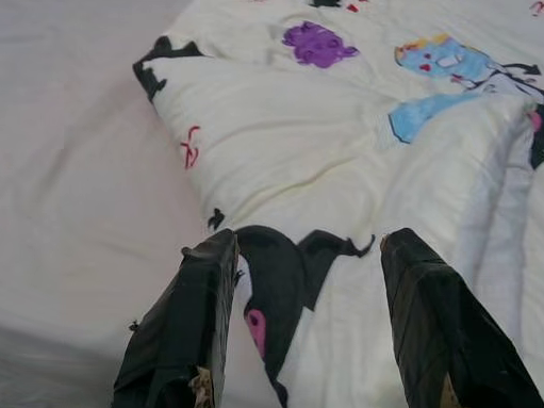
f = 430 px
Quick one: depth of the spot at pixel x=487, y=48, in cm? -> 59.6 cm
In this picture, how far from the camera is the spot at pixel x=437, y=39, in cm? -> 61.7 cm
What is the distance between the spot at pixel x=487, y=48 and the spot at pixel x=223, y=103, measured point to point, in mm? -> 394 mm
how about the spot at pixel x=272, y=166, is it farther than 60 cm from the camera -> no
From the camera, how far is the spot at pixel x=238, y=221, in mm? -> 375 mm
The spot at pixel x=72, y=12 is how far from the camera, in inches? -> 32.7 in
